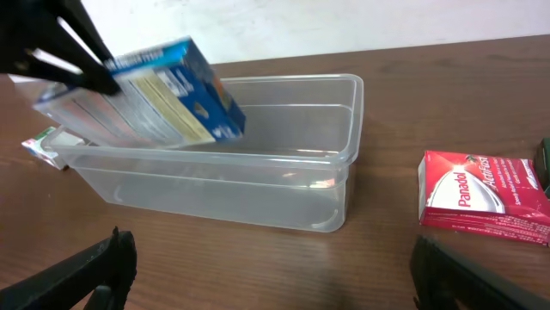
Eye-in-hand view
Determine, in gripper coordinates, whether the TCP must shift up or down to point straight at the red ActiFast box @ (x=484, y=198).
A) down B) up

A

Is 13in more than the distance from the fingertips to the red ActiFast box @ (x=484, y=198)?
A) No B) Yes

B

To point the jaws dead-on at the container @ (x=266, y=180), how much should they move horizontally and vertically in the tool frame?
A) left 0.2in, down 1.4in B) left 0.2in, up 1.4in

A

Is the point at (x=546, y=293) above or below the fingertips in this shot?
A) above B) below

B

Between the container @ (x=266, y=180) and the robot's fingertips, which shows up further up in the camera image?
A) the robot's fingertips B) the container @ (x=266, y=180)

B

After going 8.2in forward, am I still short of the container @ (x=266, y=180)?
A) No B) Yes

A

